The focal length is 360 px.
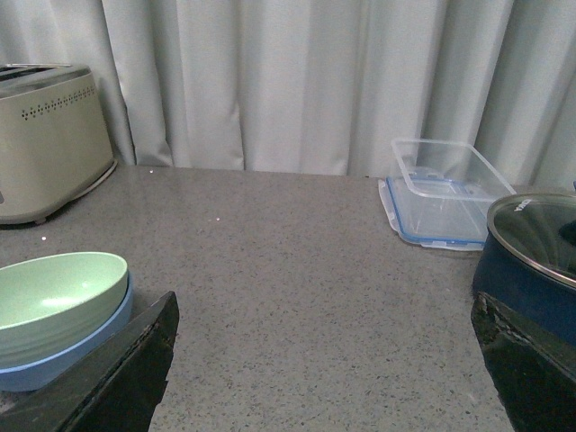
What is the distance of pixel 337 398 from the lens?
11.17 inches

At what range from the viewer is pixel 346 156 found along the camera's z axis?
0.658 metres

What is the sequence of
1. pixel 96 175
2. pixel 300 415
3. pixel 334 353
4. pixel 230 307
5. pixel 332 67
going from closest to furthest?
pixel 300 415 → pixel 334 353 → pixel 230 307 → pixel 332 67 → pixel 96 175

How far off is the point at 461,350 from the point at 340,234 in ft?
0.705

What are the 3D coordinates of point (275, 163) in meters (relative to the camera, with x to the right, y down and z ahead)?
(-0.024, -0.108, 0.675)

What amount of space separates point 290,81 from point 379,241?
30.5 centimetres

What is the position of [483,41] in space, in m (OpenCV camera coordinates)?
(0.295, -0.270, 0.537)

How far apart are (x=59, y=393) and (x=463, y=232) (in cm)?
47.7

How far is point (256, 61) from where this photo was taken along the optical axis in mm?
586

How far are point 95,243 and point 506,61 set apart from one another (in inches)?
26.84

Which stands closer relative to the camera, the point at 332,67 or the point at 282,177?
the point at 332,67

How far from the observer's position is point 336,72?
578mm

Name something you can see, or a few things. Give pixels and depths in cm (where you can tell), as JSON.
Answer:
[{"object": "blue bowl", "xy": [63, 355], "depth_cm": 25.3}, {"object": "clear plastic container", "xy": [441, 193]}, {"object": "green bowl", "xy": [54, 292], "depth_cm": 34.2}, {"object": "glass lid", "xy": [535, 261]}]

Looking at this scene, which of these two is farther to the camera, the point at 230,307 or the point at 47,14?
the point at 47,14

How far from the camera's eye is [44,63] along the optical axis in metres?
0.630

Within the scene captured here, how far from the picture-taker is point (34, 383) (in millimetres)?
254

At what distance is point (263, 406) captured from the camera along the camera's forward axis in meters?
0.279

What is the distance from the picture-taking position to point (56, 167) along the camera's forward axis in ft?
1.708
